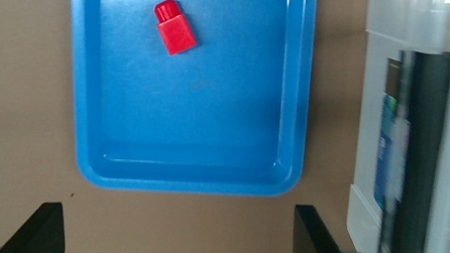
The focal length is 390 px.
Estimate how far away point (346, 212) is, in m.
0.49
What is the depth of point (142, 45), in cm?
45.5
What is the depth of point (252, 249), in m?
0.50
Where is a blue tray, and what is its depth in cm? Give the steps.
Pixel: (207, 118)
Endpoints: (73, 40), (312, 46)
Size in pixels = sqrt((312 - 73)^2 + (46 - 40)^2) = 239 px
Real size: about 26.2 cm
Depth = focal length * real size / size in pixels = 390 * 26.2 / 239 = 42.8 cm
